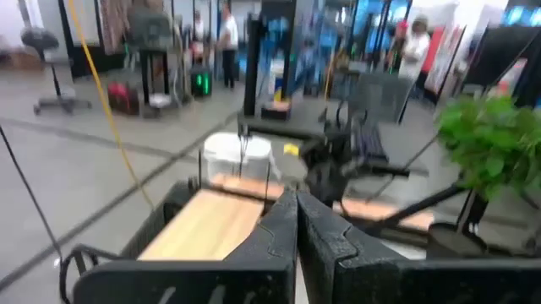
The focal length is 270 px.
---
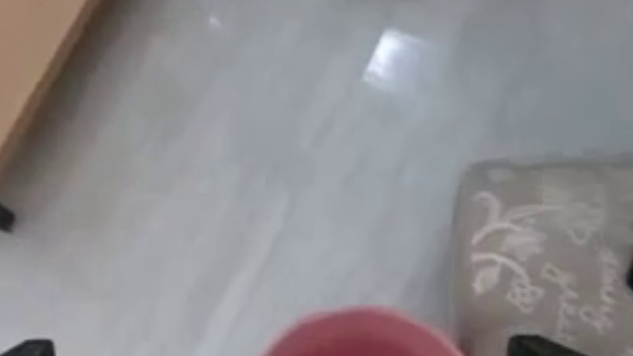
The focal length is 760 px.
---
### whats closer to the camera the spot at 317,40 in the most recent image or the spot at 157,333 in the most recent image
The spot at 157,333 in the most recent image.

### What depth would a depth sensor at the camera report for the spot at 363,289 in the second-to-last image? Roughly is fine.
5 centimeters.

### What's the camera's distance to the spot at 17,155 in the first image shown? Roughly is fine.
258 centimeters.

